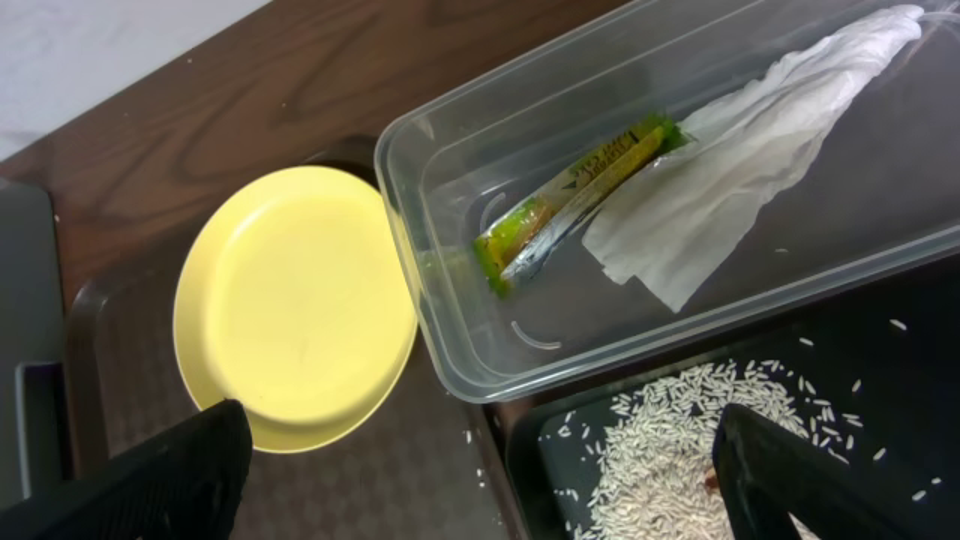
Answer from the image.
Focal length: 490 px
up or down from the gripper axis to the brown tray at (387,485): down
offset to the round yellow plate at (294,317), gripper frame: 12.5 cm to the left, 9.7 cm down and 21.5 cm forward
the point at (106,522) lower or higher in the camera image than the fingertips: lower
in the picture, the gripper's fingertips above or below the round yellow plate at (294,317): below
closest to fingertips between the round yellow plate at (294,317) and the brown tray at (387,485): brown tray
